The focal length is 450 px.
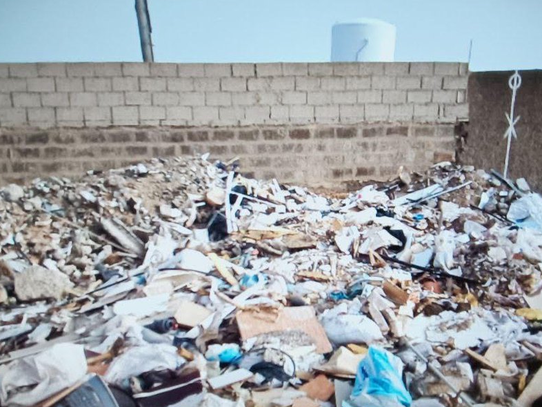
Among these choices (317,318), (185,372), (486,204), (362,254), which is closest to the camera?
(185,372)

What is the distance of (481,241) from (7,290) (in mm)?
4831

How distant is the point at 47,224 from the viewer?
5.07 metres

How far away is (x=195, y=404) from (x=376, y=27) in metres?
11.3

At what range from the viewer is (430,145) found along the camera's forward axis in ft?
21.7

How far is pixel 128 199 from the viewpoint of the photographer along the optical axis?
5409 millimetres

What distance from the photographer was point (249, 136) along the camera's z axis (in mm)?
6314

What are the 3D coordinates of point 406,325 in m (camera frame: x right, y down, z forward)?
(1.07, 0.96, 3.47)

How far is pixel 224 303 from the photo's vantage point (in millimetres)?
3634

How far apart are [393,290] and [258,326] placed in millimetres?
1292

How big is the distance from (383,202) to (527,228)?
1.70m

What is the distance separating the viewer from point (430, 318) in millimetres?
3579

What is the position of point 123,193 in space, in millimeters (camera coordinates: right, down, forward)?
(-1794, -112, 5490)

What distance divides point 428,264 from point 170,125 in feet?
12.4

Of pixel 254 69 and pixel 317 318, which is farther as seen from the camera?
pixel 254 69

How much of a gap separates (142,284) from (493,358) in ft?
9.66

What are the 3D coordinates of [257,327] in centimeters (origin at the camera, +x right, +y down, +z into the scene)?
(-10, 93, 331)

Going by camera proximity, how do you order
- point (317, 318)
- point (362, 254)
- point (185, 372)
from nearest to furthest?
point (185, 372) → point (317, 318) → point (362, 254)

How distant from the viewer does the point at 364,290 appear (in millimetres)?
3881

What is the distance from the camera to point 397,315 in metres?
3.58

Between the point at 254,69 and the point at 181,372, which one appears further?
the point at 254,69

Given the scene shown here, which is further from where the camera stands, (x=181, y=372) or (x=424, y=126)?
(x=424, y=126)

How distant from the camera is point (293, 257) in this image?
4562 millimetres
